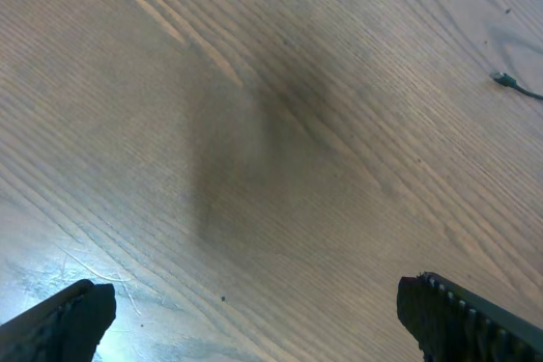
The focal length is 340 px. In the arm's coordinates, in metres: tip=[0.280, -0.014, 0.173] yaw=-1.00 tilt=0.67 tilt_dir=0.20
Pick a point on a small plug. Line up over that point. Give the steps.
Small plug: pixel (499, 77)
Where the gripper would land: (190, 254)
Error right in the picture ≈ 0.336 m
Error up in the picture ≈ 0.193 m
Picture right, in the arm's axes = (cos(yaw), sin(yaw)) = (cos(-1.00), sin(-1.00)) = (0.540, -0.841)
Picture up, in the arm's axes = (-sin(yaw), cos(yaw)) = (0.841, 0.540)
Move = error right × picture right + error up × picture up = 0.336 × (0.540, -0.841) + 0.193 × (0.841, 0.540) = (0.344, -0.178) m
Goal = tip + move = (0.280, -0.014) + (0.344, -0.178) = (0.624, -0.192) m
Distance to move = √(0.344² + (-0.178)²) = 0.387 m
Already lined up (within 0.02 m)? 0.387 ≥ 0.02, so no
